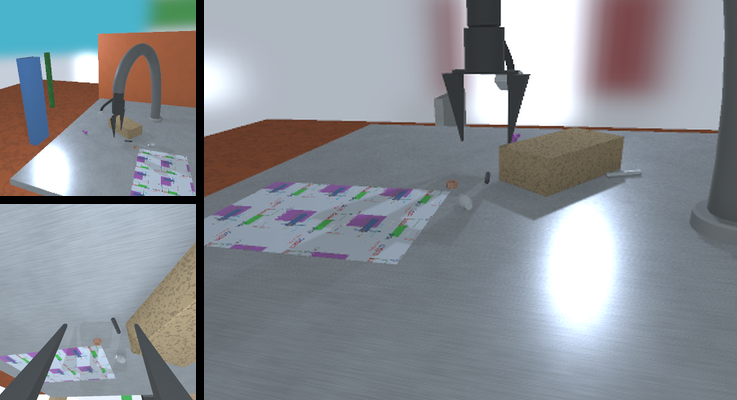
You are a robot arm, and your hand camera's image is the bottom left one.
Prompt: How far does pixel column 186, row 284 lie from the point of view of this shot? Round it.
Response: The camera sees pixel column 186, row 284 at a depth of 9 cm.

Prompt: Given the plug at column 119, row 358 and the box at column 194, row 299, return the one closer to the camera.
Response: Out of the plug at column 119, row 358 and the box at column 194, row 299, closest to the camera is the box.

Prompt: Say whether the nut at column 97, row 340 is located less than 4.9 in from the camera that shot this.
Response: no

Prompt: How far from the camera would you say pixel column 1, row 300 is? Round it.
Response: The distance from the camera to pixel column 1, row 300 is 17 cm.

